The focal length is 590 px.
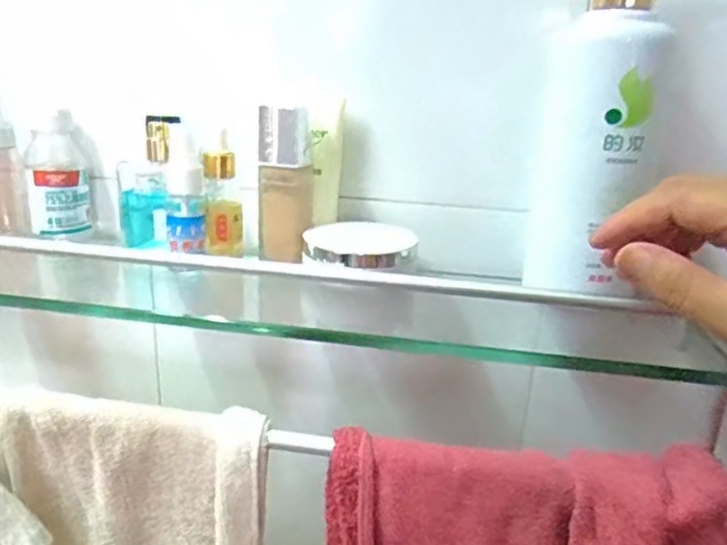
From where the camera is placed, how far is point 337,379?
47.8 cm

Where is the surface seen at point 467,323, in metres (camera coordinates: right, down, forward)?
(0.078, 0.038, 0.444)

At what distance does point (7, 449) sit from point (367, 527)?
0.23 m

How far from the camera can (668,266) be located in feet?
0.83

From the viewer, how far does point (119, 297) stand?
18.55 inches

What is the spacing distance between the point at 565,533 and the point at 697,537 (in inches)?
2.56

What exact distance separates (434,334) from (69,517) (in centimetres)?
28.7

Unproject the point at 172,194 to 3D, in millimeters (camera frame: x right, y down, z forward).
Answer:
(-119, -48, 369)

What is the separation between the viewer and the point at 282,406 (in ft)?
1.60

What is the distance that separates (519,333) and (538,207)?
0.10m

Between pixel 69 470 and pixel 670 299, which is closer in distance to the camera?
pixel 670 299

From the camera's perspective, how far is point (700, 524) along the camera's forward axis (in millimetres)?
303

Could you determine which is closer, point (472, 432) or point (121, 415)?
point (121, 415)

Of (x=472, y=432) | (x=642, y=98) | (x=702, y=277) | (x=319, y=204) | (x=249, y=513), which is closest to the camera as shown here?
(x=702, y=277)

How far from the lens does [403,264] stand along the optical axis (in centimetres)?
37.7

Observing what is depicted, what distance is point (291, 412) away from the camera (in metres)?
0.49

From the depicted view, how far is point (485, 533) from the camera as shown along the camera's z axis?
1.129 feet

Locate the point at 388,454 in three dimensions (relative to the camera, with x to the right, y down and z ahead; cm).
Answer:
(1.4, 10.4, 33.7)

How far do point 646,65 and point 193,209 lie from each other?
0.28 metres

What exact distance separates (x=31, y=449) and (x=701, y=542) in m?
0.40

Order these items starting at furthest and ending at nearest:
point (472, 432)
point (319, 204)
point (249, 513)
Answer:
point (472, 432) > point (319, 204) > point (249, 513)

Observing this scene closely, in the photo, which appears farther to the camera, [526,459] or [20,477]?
[20,477]

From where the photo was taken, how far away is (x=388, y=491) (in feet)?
1.12
